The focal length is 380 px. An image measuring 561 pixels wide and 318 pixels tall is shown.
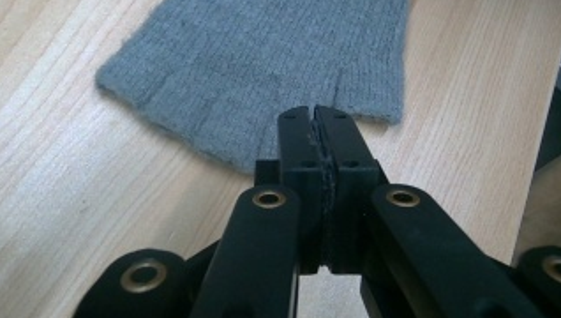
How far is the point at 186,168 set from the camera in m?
0.144

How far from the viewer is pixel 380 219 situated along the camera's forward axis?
72 millimetres

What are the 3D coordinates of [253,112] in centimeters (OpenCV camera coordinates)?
(-1.1, -1.8, 14.9)

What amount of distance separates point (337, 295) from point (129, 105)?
0.106 m

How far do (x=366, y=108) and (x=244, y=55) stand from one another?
0.179ft

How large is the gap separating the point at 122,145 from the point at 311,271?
0.298 ft

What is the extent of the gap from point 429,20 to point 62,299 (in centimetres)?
19.4

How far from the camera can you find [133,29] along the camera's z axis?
0.517ft

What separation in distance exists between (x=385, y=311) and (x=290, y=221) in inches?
1.00

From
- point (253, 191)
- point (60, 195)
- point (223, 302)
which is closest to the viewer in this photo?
point (223, 302)

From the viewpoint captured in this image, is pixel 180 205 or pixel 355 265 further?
pixel 180 205

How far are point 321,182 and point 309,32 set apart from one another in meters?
0.099

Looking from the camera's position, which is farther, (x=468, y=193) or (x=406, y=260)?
(x=468, y=193)

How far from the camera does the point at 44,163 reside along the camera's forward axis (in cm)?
13.6

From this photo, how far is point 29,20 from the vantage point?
0.151 m

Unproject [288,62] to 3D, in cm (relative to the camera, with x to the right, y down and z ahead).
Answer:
(0.3, -4.0, 15.7)

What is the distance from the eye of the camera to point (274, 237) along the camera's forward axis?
0.066 metres

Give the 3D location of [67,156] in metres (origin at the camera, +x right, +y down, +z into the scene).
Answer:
(-0.076, -0.001, 0.138)

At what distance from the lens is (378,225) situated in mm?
73

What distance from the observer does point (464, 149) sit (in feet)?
0.551

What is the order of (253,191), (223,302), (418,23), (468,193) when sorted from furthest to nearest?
(418,23)
(468,193)
(253,191)
(223,302)

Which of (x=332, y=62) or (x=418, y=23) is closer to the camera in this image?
(x=332, y=62)

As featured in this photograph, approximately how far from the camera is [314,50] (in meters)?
0.161
